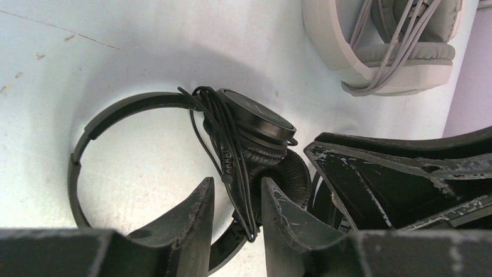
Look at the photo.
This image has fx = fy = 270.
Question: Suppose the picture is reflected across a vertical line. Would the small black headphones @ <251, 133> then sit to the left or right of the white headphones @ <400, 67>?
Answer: right

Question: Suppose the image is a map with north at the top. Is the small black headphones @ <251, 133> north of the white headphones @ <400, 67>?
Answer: no

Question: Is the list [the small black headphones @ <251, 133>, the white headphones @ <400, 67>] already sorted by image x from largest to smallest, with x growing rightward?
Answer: no

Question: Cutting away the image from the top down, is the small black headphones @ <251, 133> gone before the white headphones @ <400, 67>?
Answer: no

